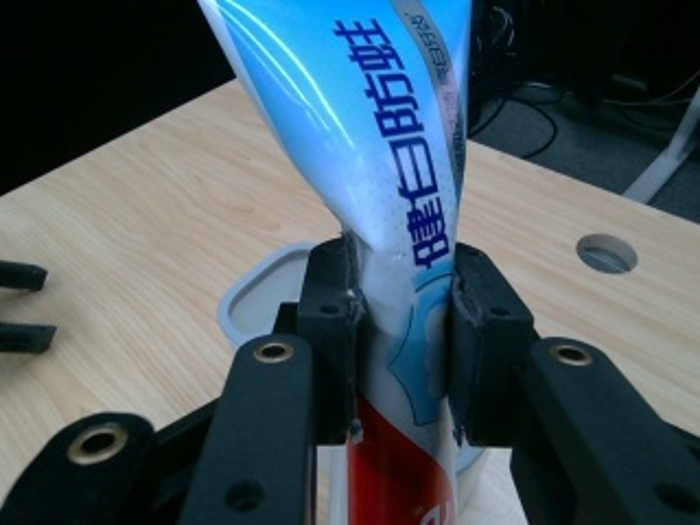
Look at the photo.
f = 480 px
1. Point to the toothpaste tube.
column 386, row 165
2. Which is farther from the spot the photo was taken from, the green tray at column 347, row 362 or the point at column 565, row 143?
no green tray in this image
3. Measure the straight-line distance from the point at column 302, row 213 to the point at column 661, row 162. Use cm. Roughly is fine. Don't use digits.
one hundred forty-four centimetres
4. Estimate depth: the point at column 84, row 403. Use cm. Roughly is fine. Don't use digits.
thirty-five centimetres
